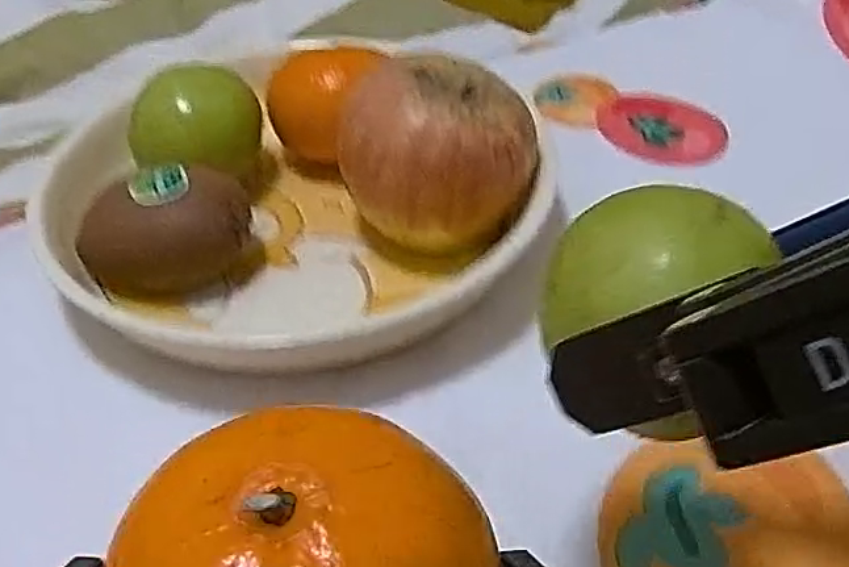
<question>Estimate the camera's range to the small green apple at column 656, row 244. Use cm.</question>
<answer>17.7 cm</answer>
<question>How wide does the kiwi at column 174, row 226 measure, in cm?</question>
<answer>6.3 cm</answer>
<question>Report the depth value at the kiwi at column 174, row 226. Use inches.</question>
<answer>13.3 in</answer>
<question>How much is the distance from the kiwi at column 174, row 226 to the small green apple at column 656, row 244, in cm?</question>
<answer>19.7 cm</answer>
